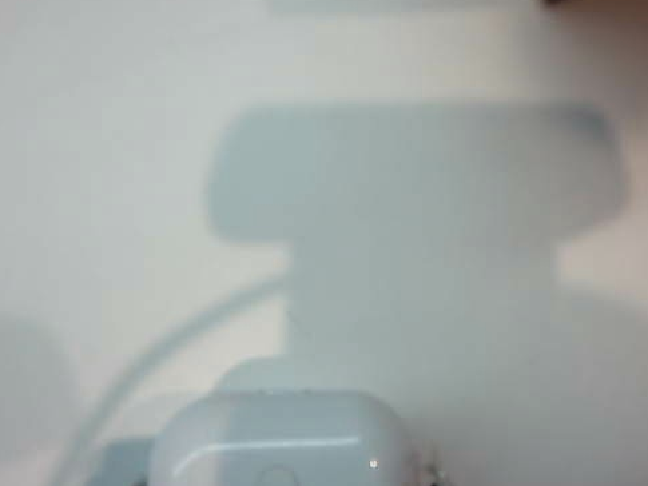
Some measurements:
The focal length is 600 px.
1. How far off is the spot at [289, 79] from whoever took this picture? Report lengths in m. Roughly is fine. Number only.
0.13
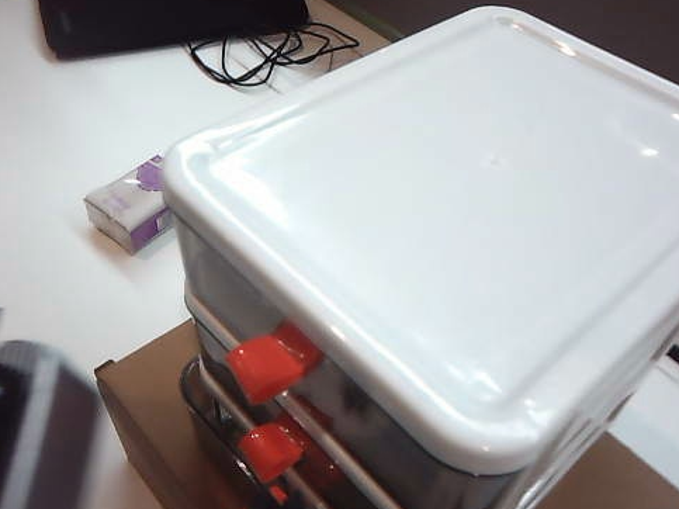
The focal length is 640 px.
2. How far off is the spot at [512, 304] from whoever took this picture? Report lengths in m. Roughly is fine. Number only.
0.16
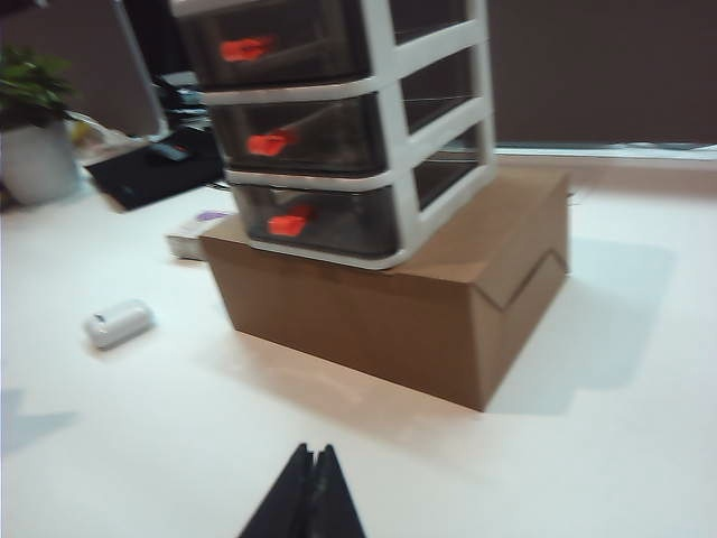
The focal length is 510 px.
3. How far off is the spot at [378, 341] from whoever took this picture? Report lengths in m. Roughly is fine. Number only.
0.34
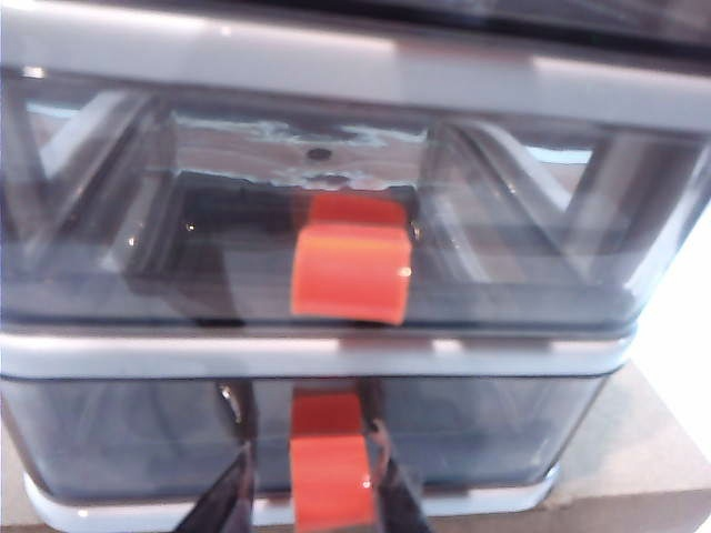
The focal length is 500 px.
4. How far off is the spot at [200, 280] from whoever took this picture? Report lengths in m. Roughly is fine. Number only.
0.09
